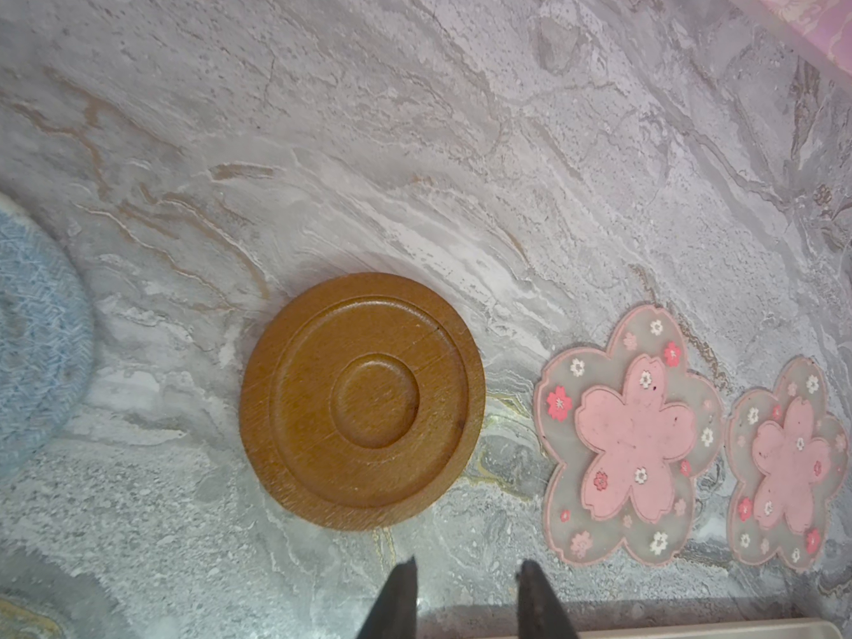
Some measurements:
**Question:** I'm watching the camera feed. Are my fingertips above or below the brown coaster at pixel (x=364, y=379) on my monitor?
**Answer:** Below

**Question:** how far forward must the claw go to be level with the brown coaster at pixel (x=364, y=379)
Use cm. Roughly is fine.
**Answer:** 11

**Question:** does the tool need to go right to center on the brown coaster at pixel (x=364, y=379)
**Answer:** No

